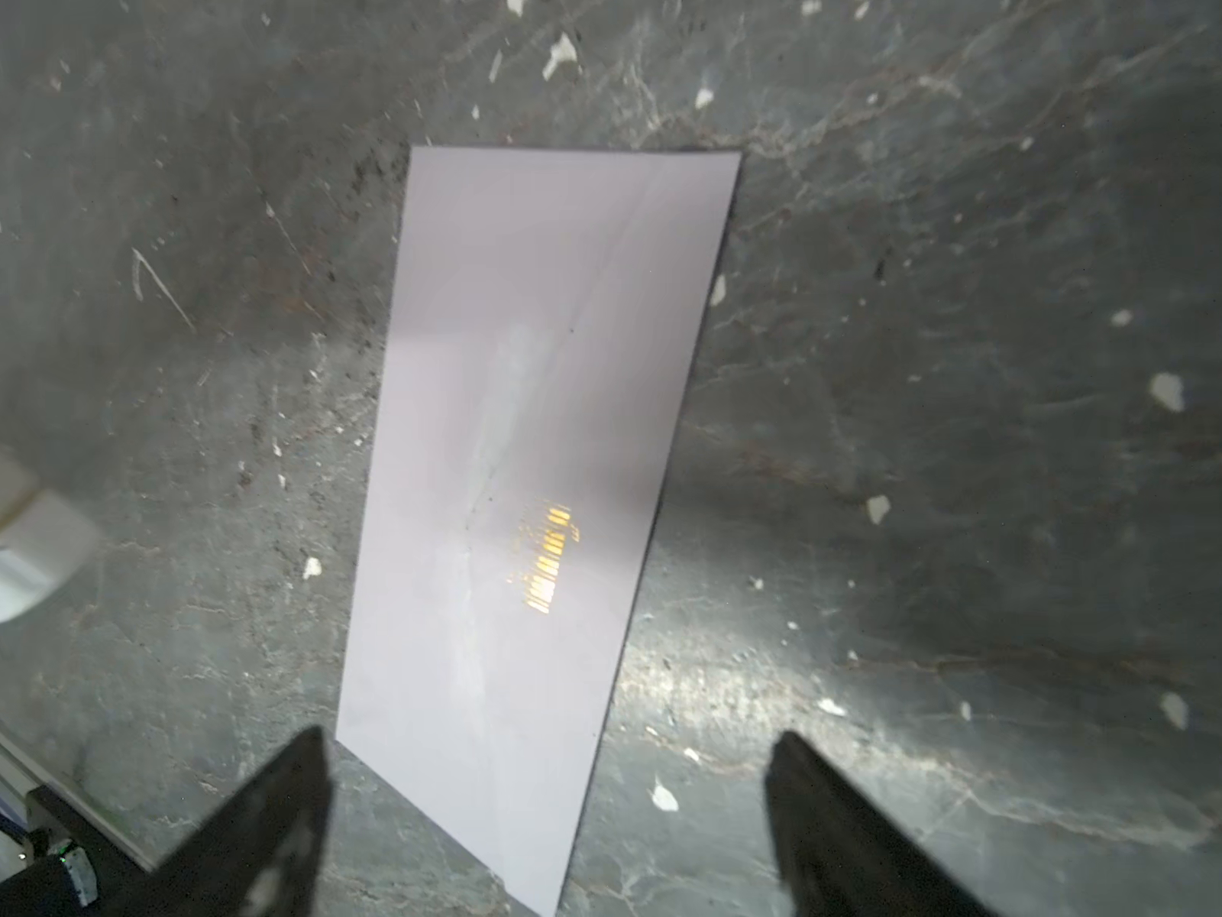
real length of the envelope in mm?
221
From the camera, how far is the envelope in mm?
152
